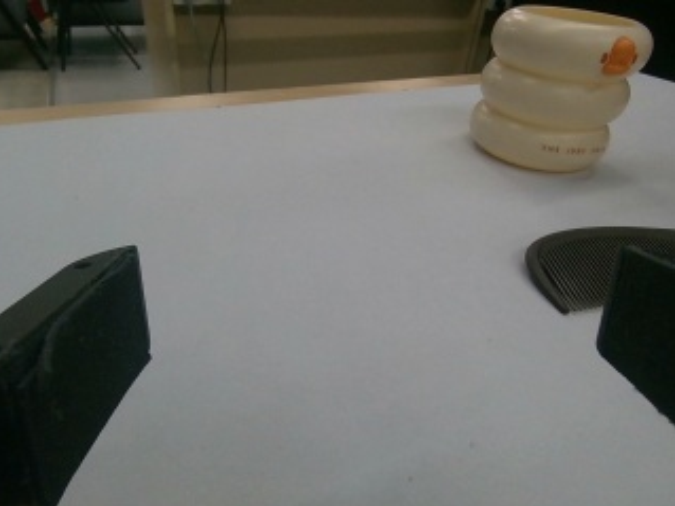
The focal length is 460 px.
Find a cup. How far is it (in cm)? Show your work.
Pixel: (559, 89)
Edge pixels: (482, 69), (624, 105)
Span in pixels = √((624 − 482)² + (105 − 69)²) = 146 px
Actual span ≈ 9.9 cm
Distance = focal length × actual span / span in pixels = 460 × 9.9 / 146 = 31.2 cm
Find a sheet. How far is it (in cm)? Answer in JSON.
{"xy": [373, 350], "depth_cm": 18.5}
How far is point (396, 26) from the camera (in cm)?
166.7
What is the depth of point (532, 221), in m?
0.281
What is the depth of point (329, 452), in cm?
14.7
